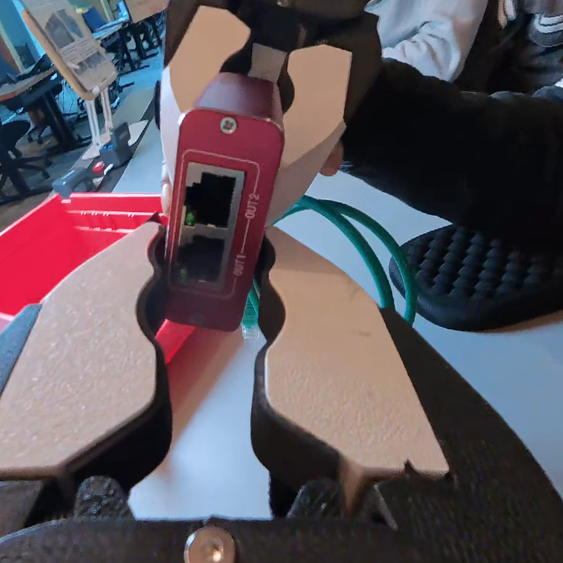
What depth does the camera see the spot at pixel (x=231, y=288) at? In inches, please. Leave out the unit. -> 4.6
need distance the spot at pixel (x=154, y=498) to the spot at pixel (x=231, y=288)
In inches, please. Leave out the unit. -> 10.2
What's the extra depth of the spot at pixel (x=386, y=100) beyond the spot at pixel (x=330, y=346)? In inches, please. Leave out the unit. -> 8.5
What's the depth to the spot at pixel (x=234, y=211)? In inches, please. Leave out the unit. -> 4.1
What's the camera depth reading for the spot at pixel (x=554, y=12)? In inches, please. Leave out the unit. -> 34.1
